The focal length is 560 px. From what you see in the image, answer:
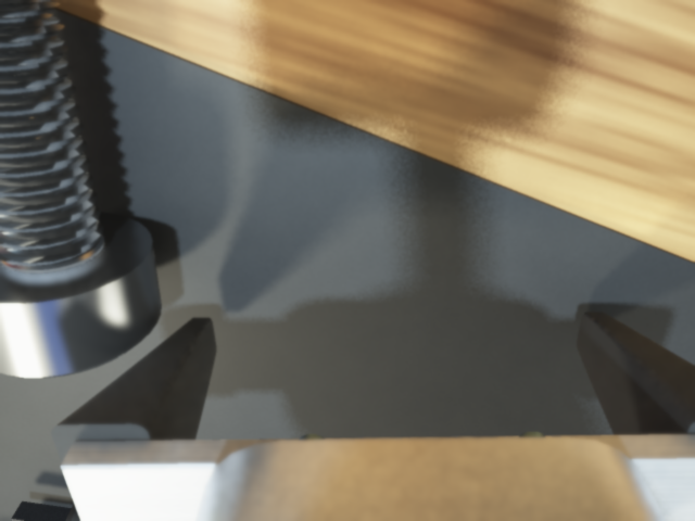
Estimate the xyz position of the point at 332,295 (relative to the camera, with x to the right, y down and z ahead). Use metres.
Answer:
(-0.004, 0.009, 0.140)

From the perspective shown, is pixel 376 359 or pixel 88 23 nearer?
pixel 88 23

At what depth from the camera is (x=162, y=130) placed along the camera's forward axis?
120 millimetres

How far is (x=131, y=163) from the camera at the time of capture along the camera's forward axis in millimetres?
124

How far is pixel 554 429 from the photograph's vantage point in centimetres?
16.0

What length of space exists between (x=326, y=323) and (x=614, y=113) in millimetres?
82

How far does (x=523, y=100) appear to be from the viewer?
0.116 m

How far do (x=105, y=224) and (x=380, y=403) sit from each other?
0.086 meters

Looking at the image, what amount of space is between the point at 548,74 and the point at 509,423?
0.096m

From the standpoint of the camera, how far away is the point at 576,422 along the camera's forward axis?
159 mm

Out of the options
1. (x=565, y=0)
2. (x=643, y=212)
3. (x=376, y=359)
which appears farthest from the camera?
(x=376, y=359)

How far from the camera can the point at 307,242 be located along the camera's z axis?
0.133 meters

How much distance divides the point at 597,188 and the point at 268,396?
0.101 metres

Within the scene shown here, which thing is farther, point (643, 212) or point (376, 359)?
point (376, 359)

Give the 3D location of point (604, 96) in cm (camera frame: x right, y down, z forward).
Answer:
(5.3, -3.4, 11.5)

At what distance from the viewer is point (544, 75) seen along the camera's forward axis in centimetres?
11.3

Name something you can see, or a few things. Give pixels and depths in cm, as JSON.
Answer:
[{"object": "bolt", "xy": [52, 217], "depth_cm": 10.3}]

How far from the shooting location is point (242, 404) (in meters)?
0.159
